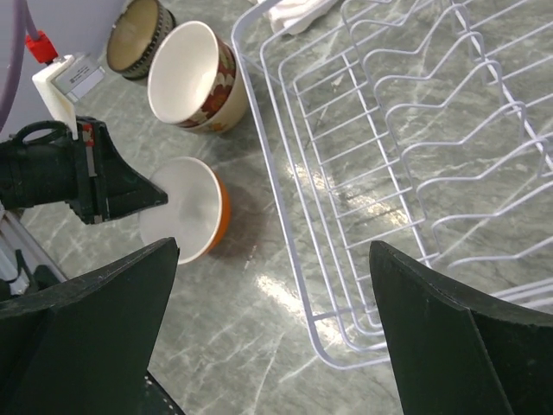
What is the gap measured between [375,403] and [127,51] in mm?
503

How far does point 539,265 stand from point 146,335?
0.950ft

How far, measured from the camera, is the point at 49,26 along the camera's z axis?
2.007ft

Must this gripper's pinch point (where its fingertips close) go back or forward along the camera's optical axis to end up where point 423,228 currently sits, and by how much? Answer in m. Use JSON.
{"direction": "forward", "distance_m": 0.161}

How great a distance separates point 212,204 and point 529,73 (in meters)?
0.344

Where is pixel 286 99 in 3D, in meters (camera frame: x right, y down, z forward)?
(0.004, -0.116, 0.374)

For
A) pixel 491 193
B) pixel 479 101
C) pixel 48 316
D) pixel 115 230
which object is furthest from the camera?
pixel 115 230

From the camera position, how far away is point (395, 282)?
11.5 cm

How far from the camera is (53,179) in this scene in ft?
0.988

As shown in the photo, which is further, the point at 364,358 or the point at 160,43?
the point at 160,43

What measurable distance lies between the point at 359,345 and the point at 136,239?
34.0 cm

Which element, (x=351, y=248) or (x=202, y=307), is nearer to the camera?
(x=351, y=248)

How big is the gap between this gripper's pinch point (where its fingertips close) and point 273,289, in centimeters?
23.1

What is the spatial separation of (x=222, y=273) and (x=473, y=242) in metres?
0.266

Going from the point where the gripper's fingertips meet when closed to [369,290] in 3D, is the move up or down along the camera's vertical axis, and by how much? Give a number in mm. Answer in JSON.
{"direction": "down", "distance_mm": 62}

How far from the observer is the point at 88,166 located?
0.314m

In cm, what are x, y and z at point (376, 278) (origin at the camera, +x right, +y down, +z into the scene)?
(3.8, 3.0, 14.0)

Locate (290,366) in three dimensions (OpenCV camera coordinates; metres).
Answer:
(0.008, 0.162, 0.341)

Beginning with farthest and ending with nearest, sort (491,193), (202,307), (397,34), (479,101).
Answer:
(202,307) → (397,34) → (479,101) → (491,193)

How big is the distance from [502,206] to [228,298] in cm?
29.1

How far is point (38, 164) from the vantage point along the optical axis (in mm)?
294

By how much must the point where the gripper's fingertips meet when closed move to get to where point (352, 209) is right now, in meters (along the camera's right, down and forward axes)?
(0.075, -0.014, 0.196)

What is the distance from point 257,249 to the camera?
38.8 cm

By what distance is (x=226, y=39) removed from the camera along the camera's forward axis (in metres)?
0.486

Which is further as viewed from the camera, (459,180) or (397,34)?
(397,34)

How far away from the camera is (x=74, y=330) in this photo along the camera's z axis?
80 mm

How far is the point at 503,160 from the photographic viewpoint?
28.9cm
